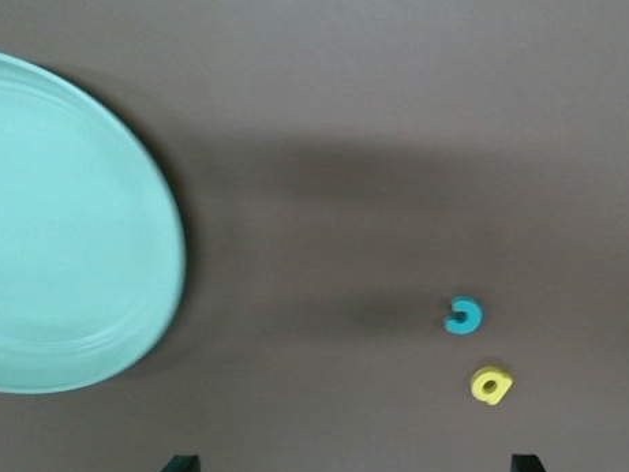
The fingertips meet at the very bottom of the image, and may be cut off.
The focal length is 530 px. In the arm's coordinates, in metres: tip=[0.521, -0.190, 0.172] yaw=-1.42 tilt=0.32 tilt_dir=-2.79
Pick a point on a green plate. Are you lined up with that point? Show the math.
Green plate: pixel (68, 259)
Spot straight below the gripper: (353, 253)
Offset right in the image ≈ -0.170 m
Offset up in the image ≈ 0.008 m
Image right, in the arm's axes = (cos(yaw), sin(yaw)) = (cos(-1.42), sin(-1.42)) = (0.150, -0.989)
Image up, in the arm's axes = (-sin(yaw), cos(yaw)) = (0.989, 0.150)
Move = offset right * image right + offset up * image up = -0.170 * (0.150, -0.989) + 0.008 * (0.989, 0.150) = (-0.018, 0.169) m
New position = tip + move = (0.521, -0.190) + (-0.018, 0.169) = (0.503, -0.021) m
Length of the move = sqrt((-0.018)^2 + 0.169^2) = 0.170 m
Lined up (within 0.02 m)? 0.170 >= 0.02, so no
